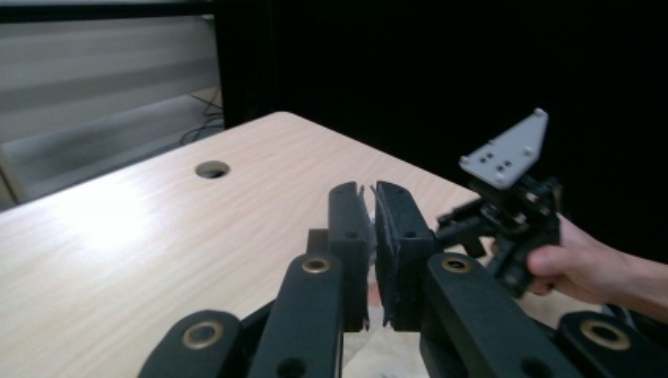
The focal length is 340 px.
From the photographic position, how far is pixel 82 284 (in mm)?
325

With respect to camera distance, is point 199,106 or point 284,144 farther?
point 199,106

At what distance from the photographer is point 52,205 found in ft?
1.325

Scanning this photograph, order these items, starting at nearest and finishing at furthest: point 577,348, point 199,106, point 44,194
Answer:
point 577,348, point 44,194, point 199,106

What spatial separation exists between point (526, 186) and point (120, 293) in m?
0.384

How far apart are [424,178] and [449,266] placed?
1.684ft

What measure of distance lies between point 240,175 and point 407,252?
17.95 inches

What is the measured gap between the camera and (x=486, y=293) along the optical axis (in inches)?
2.41

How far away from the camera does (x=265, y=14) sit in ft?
4.315

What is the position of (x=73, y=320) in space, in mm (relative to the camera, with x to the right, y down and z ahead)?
(-227, 116, 296)

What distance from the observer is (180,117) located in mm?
1936

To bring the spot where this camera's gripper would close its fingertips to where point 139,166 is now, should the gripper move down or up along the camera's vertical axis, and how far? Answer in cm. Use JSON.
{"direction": "up", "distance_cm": 3.9}

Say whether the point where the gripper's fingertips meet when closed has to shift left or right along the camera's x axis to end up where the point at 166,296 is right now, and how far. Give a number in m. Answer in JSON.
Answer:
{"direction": "left", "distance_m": 0.171}

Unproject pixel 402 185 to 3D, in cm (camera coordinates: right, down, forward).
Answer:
(11.1, -0.5, 54.2)

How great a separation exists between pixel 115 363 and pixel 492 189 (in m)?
0.342

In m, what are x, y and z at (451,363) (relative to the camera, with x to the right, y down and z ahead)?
(0.023, 0.034, 0.066)

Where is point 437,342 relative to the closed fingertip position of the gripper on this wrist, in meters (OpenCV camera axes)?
(0.011, 0.026, -0.041)

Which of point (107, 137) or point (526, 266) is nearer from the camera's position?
point (526, 266)

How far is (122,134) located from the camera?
66.58 inches

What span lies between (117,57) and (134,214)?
1201mm

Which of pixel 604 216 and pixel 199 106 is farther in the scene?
pixel 199 106

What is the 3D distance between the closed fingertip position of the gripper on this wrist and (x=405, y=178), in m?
0.459

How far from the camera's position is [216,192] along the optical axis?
465 mm

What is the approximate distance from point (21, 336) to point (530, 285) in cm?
44.1

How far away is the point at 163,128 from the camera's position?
1.809 m

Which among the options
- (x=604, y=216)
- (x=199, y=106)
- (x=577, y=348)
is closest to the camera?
(x=577, y=348)

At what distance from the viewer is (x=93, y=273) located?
1.103 ft
